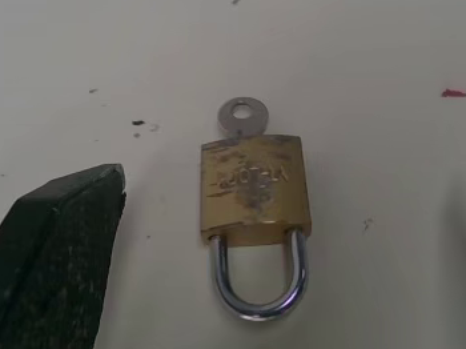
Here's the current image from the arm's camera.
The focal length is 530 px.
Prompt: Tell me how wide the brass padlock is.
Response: about 22 mm

